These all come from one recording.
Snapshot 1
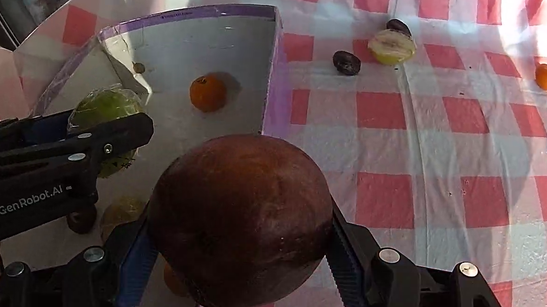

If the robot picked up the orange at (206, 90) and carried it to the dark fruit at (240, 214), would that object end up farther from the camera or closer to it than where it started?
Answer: closer
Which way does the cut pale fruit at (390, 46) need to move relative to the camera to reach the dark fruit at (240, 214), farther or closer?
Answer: closer
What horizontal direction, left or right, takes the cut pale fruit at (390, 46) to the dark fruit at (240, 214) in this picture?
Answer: left
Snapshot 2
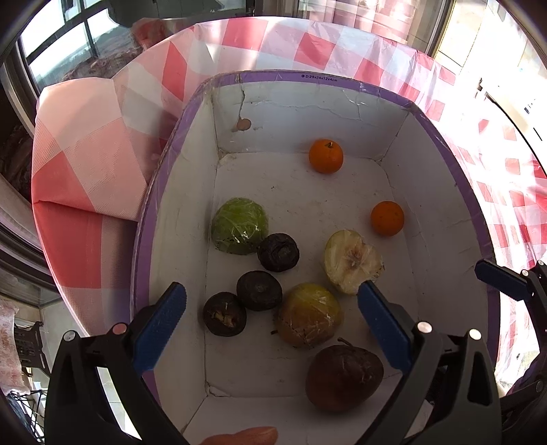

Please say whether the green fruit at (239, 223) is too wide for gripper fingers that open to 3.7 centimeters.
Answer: yes
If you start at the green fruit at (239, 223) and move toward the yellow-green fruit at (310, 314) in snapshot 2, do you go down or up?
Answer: down
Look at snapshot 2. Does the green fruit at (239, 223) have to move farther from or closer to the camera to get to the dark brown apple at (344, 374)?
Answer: closer
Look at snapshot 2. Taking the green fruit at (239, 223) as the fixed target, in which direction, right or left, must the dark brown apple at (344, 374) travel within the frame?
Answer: left
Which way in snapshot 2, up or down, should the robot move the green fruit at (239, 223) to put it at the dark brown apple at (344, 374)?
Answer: down
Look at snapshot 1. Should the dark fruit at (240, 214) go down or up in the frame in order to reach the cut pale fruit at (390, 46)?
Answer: up
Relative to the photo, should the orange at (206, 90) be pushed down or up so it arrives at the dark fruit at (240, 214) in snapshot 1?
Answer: down
